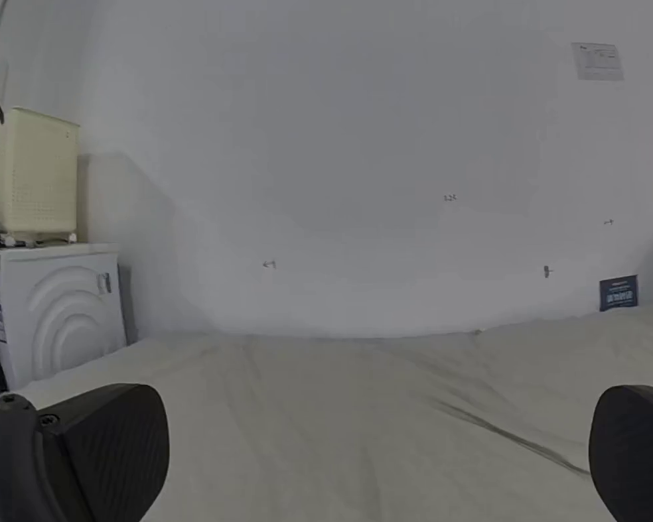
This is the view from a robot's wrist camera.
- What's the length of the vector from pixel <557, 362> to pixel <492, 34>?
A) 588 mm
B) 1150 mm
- B) 1150 mm
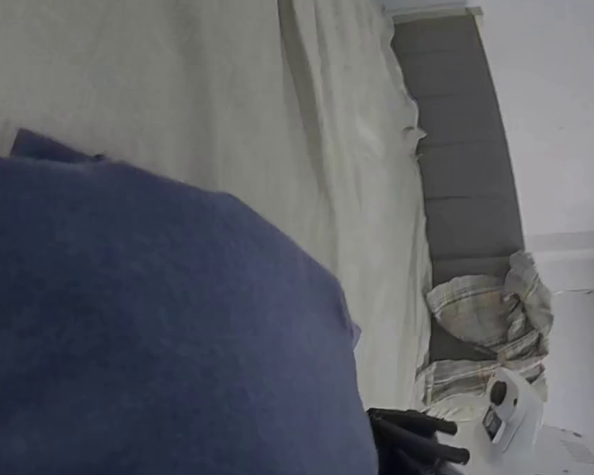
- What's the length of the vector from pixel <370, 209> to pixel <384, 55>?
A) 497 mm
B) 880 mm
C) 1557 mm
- A) 497 mm
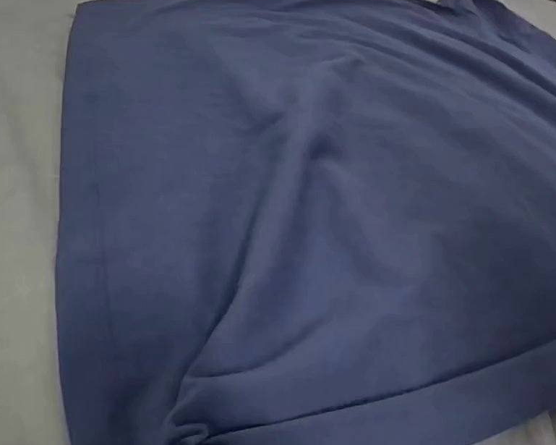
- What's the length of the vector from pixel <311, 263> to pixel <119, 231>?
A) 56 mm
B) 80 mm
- B) 80 mm
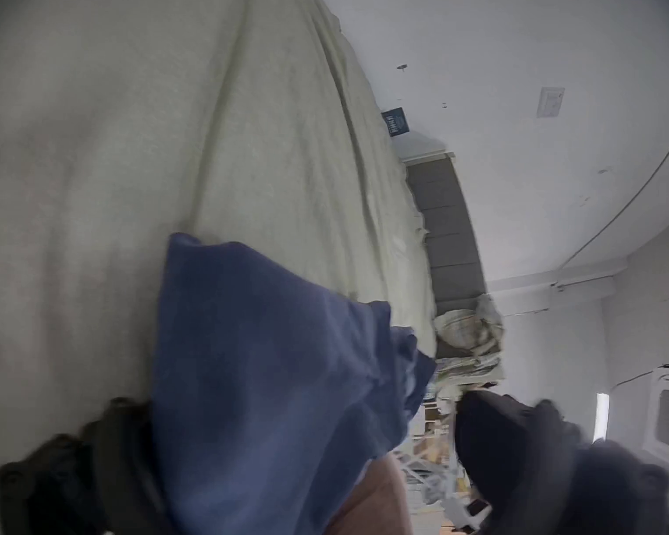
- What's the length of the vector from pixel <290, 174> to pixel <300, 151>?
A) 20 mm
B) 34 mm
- B) 34 mm
